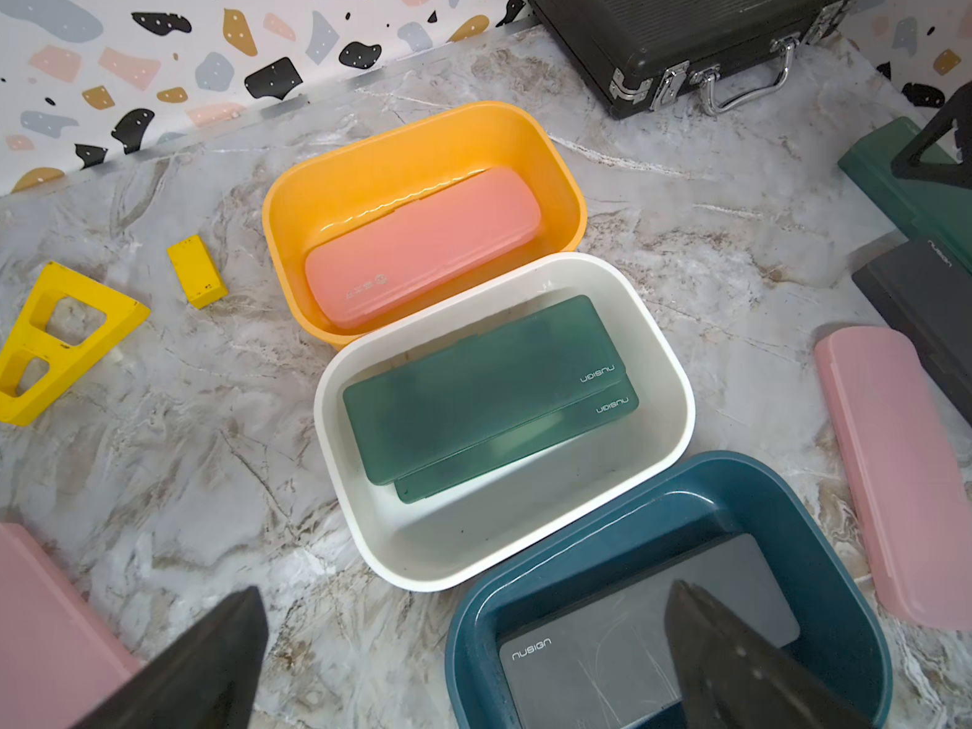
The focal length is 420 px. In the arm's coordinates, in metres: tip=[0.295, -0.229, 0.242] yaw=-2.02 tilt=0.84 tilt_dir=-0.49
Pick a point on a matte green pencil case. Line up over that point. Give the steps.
Matte green pencil case: at (470, 408)
Going straight down, the gripper lands at: (455, 568)
Offset right in the picture ≈ 0.010 m
Offset up in the picture ≈ 0.095 m
Picture right, in the arm's axes = (cos(yaw), sin(yaw)) = (cos(-2.02), sin(-2.02)) = (-0.434, -0.901)
Picture up, in the arm's axes = (-sin(yaw), cos(yaw)) = (0.901, -0.434)
Move = offset right × picture right + offset up × picture up = 0.010 × (-0.434, -0.901) + 0.095 × (0.901, -0.434) = (0.081, -0.050) m
Goal = tip + move = (0.295, -0.229) + (0.081, -0.050) = (0.376, -0.279) m
Length of the move = √(0.081² + (-0.050)²) = 0.095 m
Lined up already (within 0.02 m)? 0.095 ≥ 0.02, so no
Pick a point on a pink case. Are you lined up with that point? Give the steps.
Pink case: at (927, 560)
Going straight down, the gripper lands at: (455, 568)
Offset right in the picture ≈ 0.345 m
Offset up in the picture ≈ 0.000 m
Picture right, in the arm's axes = (cos(yaw), sin(yaw)) = (cos(-2.02), sin(-2.02)) = (-0.434, -0.901)
Picture up, in the arm's axes = (-sin(yaw), cos(yaw)) = (0.901, -0.434)
Move = offset right × picture right + offset up × picture up = 0.345 × (-0.434, -0.901) + 0.000 × (0.901, -0.434) = (-0.150, -0.311) m
Goal = tip + move = (0.295, -0.229) + (-0.150, -0.311) = (0.145, -0.540) m
Length of the move = √((-0.150)² + (-0.311)²) = 0.345 m
Lined up (within 0.02 m)? 0.345 ≥ 0.02, so no
